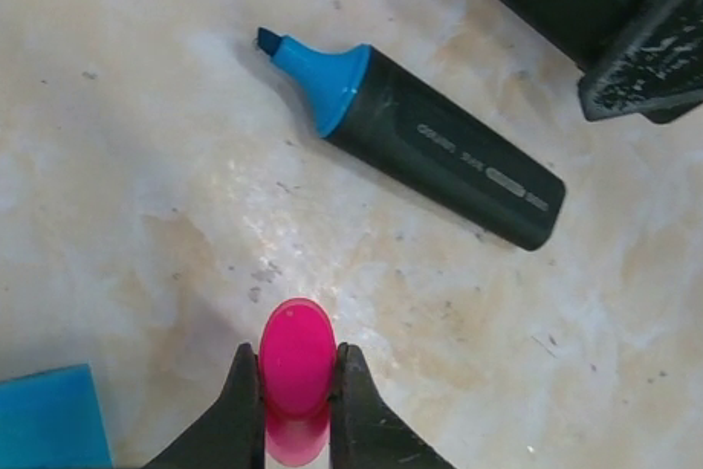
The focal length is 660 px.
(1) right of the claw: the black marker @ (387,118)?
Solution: Yep.
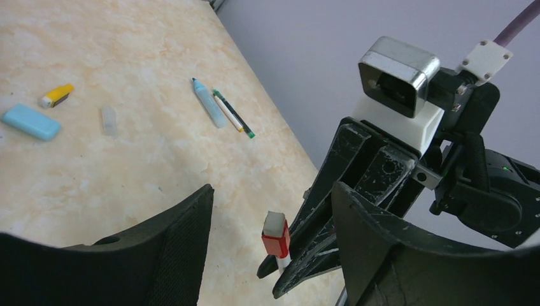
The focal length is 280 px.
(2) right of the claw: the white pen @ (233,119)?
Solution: Nope.
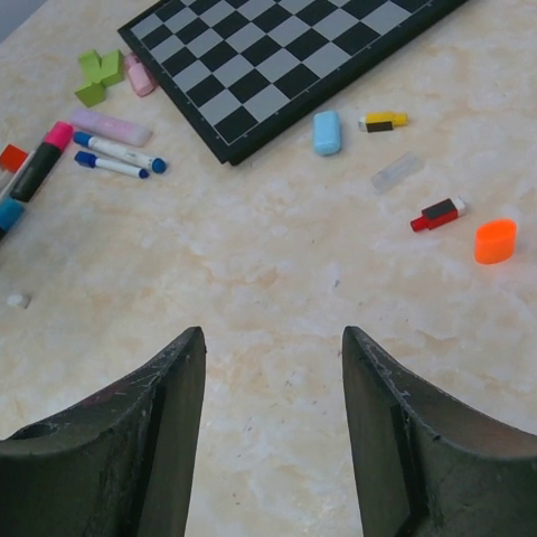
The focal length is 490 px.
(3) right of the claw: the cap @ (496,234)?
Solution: Yep.
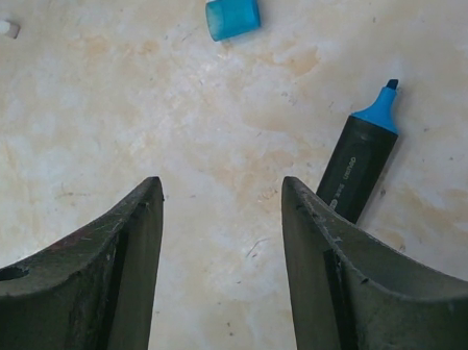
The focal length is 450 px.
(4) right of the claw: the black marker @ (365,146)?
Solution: Yep.
